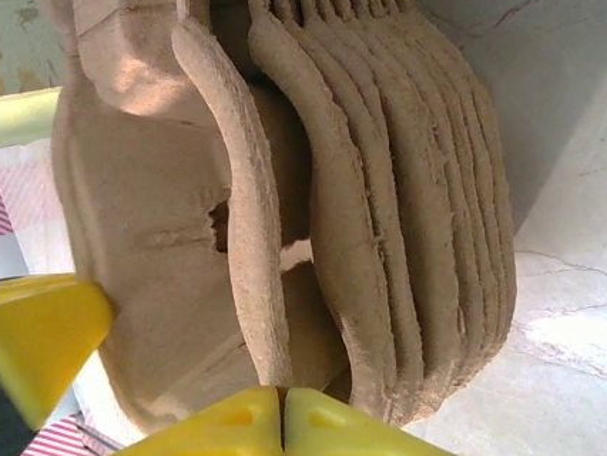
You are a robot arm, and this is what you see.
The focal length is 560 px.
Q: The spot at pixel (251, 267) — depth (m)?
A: About 0.09 metres.
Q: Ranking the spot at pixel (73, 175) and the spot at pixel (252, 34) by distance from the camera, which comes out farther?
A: Probably the spot at pixel (73, 175).
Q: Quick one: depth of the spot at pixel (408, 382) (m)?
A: About 0.11 metres from the camera.
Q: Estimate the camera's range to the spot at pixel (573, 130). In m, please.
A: The depth is 0.15 metres.
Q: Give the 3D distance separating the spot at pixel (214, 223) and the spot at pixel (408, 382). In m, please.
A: I'd say 0.08 metres.
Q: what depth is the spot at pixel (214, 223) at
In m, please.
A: Estimated at 0.17 metres.
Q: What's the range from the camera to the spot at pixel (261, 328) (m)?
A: Around 0.09 metres.
